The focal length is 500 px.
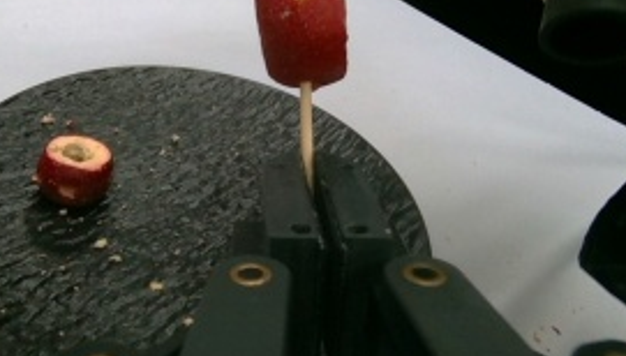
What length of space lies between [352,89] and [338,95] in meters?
0.02

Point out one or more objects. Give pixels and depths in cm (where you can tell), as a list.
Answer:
- thin wooden skewer (303, 121)
- red fruit chunk (299, 17)
- black round plate (1, 271): 16.1 cm

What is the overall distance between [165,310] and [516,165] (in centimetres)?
26.6

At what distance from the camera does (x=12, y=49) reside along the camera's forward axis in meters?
0.29

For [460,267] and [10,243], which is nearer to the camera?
[10,243]

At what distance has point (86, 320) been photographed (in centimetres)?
16.1

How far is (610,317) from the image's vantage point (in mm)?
261

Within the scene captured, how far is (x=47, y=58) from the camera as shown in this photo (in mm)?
297

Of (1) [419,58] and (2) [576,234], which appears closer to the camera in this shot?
(2) [576,234]

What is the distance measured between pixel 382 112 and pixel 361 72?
0.06 meters

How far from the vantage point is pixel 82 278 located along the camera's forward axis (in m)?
0.17

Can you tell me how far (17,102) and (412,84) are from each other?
29.3 cm

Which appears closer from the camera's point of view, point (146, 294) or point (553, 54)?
point (553, 54)

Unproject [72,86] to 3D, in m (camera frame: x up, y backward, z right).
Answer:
(0.047, -0.247, -0.125)

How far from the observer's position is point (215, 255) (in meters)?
0.20

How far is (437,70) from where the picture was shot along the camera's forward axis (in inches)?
17.68

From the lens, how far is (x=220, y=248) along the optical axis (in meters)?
0.21

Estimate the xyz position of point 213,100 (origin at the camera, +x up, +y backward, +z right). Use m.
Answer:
(0.044, -0.282, -0.057)
